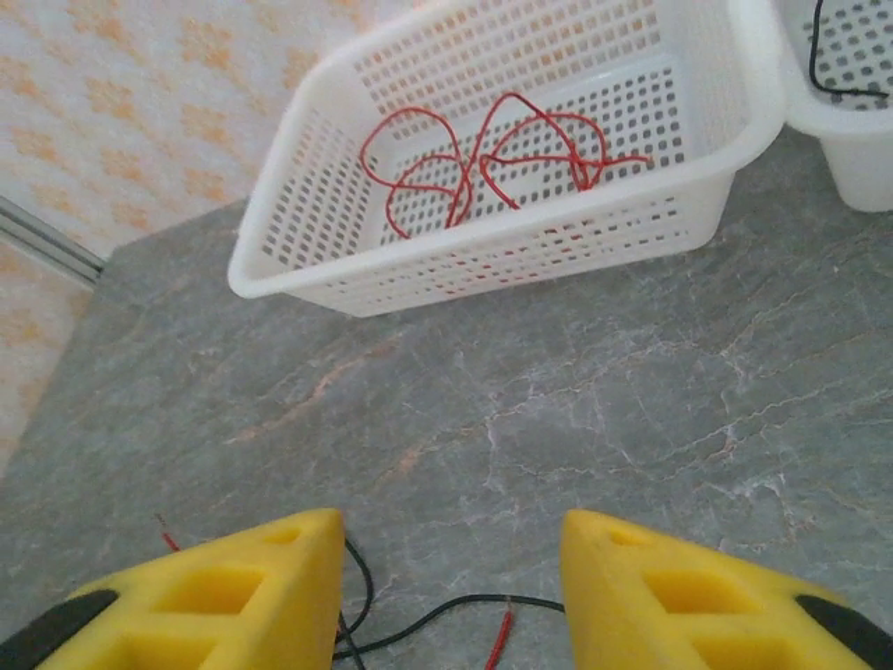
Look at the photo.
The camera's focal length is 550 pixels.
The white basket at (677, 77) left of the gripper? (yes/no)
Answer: No.
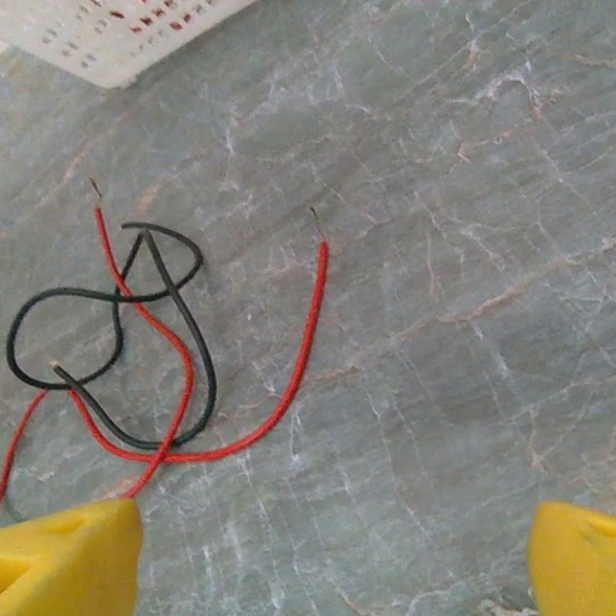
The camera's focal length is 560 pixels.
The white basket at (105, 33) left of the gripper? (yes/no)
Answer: Yes.
